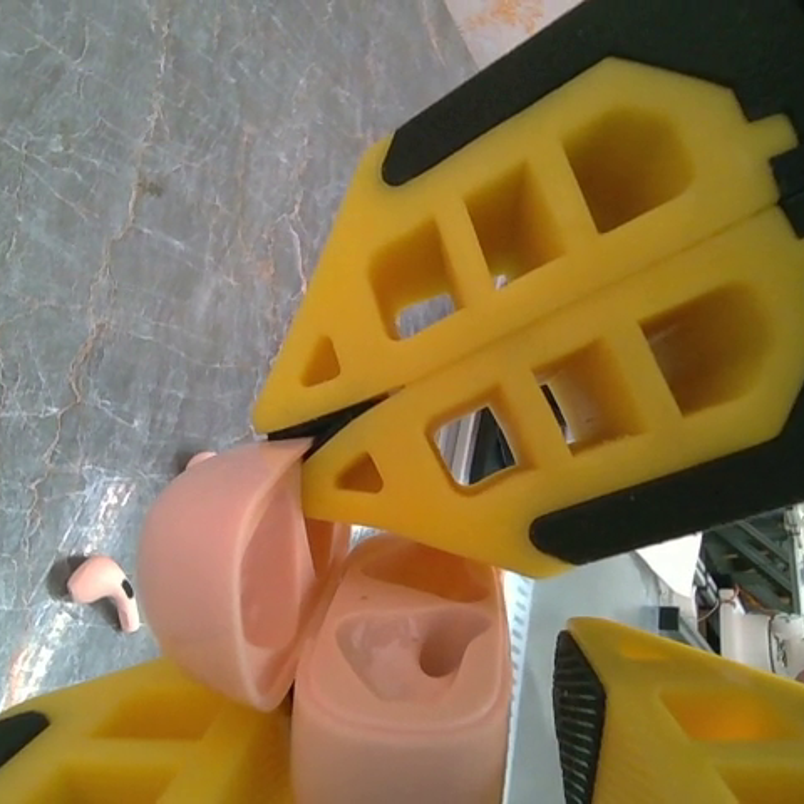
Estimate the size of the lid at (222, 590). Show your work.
Physical size: about 2.5 cm
Edges: (188, 672), (286, 441)
Size in the image = sqrt((286 - 188)^2 + (672 - 441)^2) = 251 px
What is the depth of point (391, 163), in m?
0.070
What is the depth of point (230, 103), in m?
0.310
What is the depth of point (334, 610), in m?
0.071
